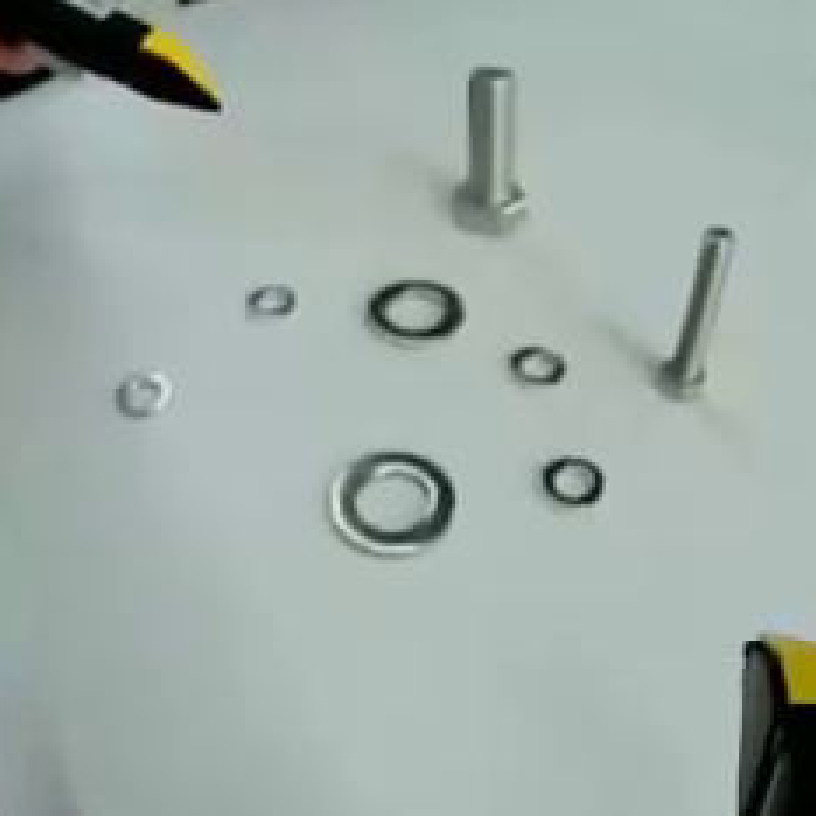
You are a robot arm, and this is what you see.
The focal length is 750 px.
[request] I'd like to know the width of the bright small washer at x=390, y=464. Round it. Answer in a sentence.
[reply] The bright small washer at x=390, y=464 has a width of 0.03 meters.
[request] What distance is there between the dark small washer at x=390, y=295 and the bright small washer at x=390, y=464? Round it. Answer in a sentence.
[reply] As the crow flies, the dark small washer at x=390, y=295 to the bright small washer at x=390, y=464 is 0.08 meters.
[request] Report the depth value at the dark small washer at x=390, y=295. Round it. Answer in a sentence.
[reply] Measured from the camera, the dark small washer at x=390, y=295 is 0.28 meters away.
